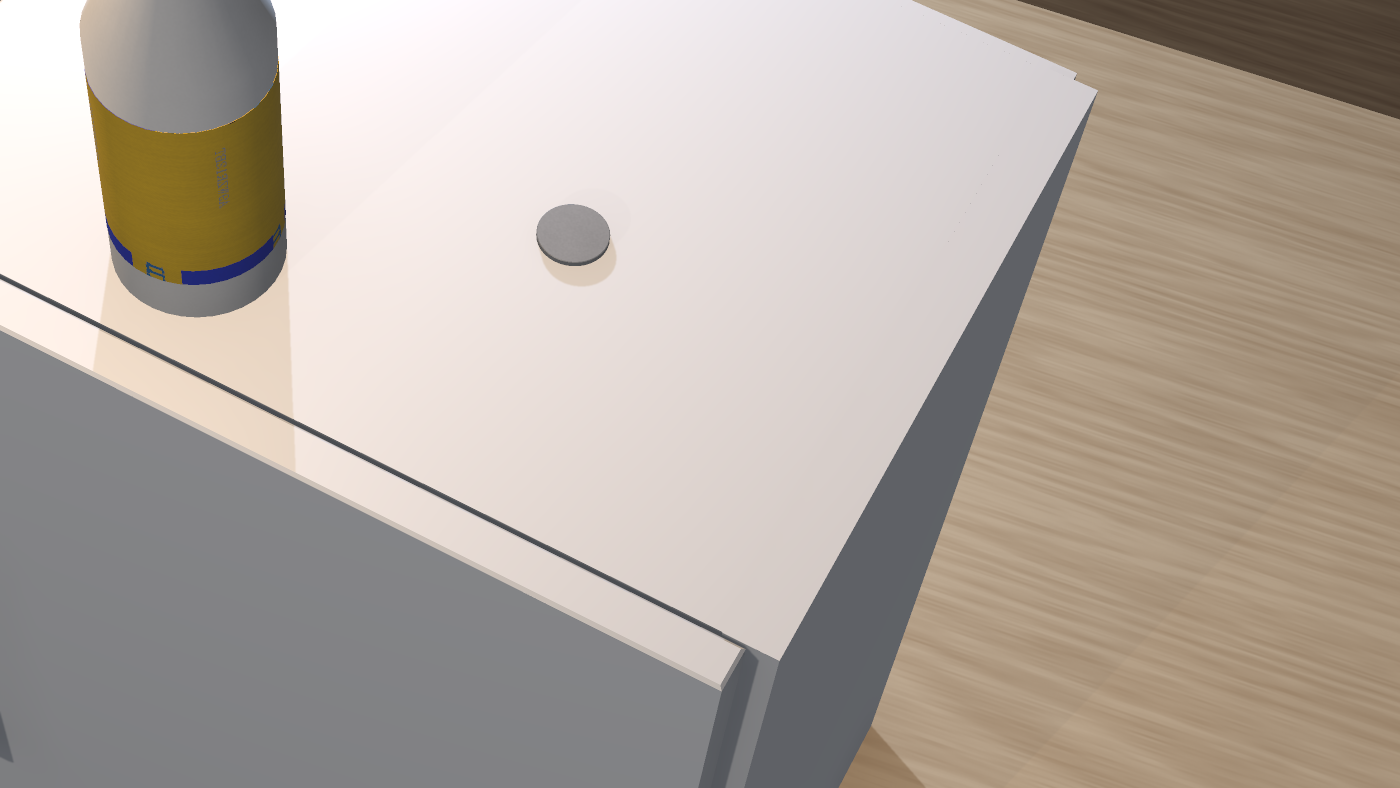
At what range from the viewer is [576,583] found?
659mm

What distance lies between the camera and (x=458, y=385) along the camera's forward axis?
68.9 centimetres

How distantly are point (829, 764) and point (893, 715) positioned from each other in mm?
145

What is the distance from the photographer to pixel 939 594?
1169mm

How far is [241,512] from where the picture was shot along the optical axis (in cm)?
69.9

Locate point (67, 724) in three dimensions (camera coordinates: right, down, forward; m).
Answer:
(-0.220, 0.115, 0.886)

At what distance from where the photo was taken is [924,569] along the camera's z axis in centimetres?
100.0

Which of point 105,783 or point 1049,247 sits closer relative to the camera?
point 105,783

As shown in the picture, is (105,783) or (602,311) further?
(105,783)

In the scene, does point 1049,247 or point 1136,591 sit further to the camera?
point 1049,247

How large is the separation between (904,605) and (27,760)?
33.4cm

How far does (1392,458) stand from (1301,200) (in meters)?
0.160

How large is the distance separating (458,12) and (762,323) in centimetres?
14.1

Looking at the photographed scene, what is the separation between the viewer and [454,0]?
0.767 metres

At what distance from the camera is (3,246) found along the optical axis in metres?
0.699

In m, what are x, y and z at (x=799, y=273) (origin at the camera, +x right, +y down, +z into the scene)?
(0.028, -0.034, 0.723)

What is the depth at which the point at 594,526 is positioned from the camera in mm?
669
